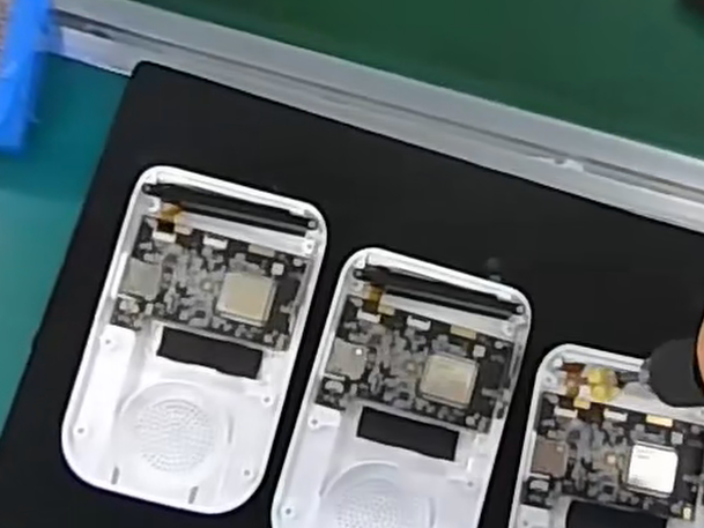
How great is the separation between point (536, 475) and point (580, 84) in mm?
257

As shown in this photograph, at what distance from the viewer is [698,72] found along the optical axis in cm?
50.8

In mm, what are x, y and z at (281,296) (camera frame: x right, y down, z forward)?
(-34, 18, 428)

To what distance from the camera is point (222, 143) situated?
0.539 metres

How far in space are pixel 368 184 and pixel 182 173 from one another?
166 millimetres

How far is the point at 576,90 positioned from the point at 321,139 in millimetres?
160

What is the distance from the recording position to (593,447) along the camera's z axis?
41.6cm

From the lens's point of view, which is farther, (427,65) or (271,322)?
(427,65)

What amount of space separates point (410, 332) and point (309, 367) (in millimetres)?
54

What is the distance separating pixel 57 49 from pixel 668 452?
0.373 metres

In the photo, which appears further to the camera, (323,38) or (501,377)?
(323,38)

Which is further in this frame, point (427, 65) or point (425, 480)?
point (427, 65)

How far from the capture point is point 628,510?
0.409 m

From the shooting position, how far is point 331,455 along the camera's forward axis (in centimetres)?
41.0

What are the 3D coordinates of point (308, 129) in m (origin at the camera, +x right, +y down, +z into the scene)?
(-0.026, -0.080, 0.557)

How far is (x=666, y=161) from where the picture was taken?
0.458 meters

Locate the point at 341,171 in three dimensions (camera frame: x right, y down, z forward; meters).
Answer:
(-0.006, -0.056, 0.564)

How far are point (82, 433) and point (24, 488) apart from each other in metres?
0.036

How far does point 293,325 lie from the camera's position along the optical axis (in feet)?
1.389

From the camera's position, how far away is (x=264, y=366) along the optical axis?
1.391ft

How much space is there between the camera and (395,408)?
0.419m
